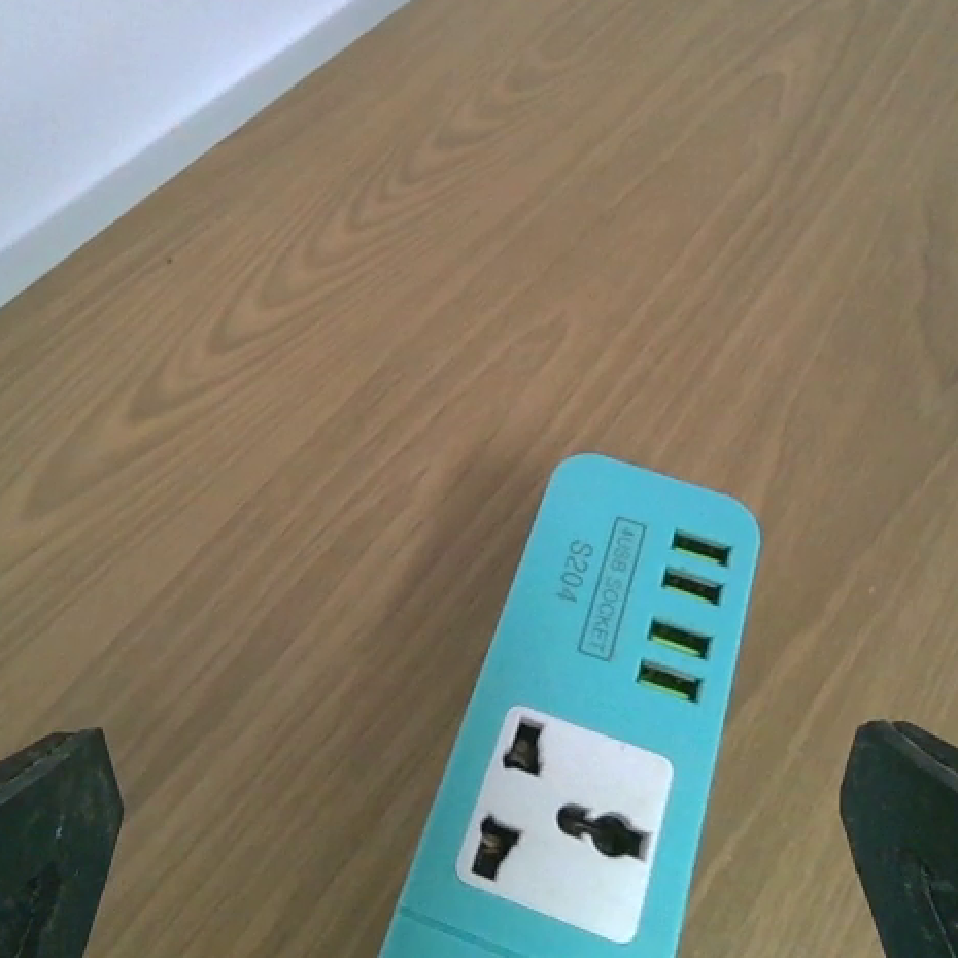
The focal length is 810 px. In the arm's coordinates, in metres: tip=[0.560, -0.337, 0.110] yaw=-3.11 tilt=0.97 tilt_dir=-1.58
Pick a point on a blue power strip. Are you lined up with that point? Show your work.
Blue power strip: pixel (555, 856)
Where the gripper would land, going straight down: (465, 841)
Error right in the picture ≈ 0.016 m
Error up in the picture ≈ -0.003 m
Picture right, in the arm's axes = (cos(yaw), sin(yaw)) = (cos(-3.11), sin(-3.11)) = (-1.000, -0.032)
Picture up, in the arm's axes = (-sin(yaw), cos(yaw)) = (0.032, -1.000)
Move = error right * picture right + error up * picture up = 0.016 * (-1.000, -0.032) + (-0.003) * (0.032, -1.000) = (-0.016, 0.002) m
Goal = tip + move = (0.560, -0.337) + (-0.016, 0.002) = (0.544, -0.335) m
Length of the move = sqrt((-0.016)^2 + 0.002^2) = 0.016 m
Lined up (within 0.02 m)? 0.016 < 0.02, so yes
